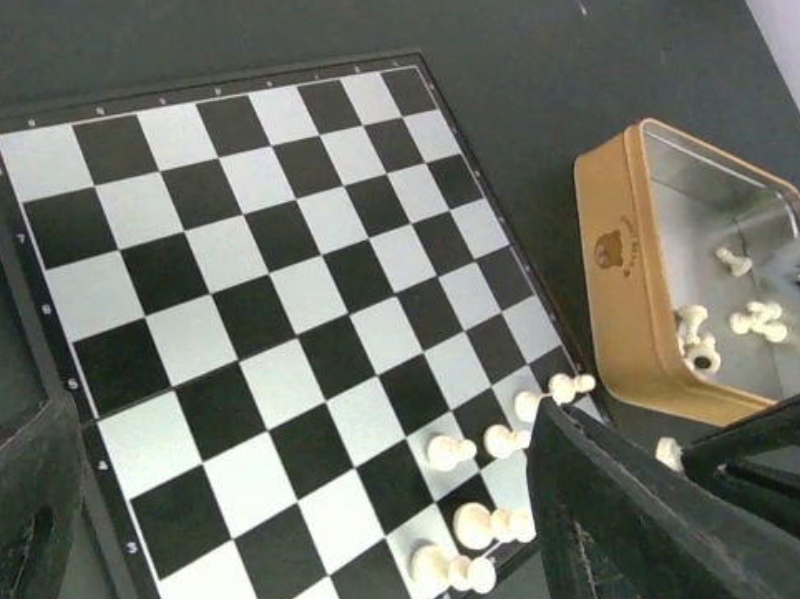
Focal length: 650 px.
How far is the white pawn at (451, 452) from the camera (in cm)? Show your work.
Actual size ≈ 2.3 cm
Edge pixels: (427, 452), (477, 452)
Apparent size = 477 - 427 = 50 px
Distance from the camera = focal length · actual size / apparent size = 650 · 2.3 / 50 = 29.9 cm
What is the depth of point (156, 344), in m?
0.273
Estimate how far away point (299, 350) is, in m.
0.301
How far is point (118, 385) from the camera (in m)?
0.260
